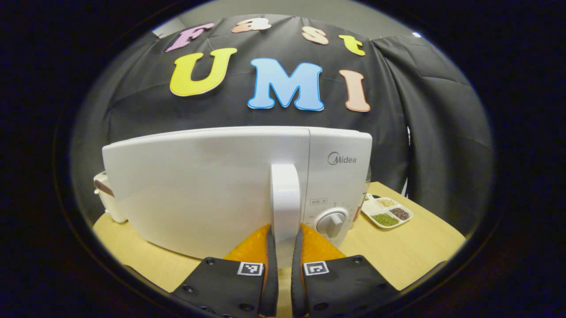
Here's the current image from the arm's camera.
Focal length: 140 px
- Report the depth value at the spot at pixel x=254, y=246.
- Around 93 mm.
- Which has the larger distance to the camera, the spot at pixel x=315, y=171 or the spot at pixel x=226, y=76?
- It would be the spot at pixel x=226, y=76.
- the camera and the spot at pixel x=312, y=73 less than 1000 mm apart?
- yes
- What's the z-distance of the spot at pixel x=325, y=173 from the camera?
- Its depth is about 138 mm.
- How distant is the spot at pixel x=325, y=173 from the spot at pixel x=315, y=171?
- roughly 11 mm
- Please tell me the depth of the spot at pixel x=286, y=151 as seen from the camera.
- Roughly 126 mm from the viewpoint.
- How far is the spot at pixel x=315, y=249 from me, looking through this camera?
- The depth is 88 mm.
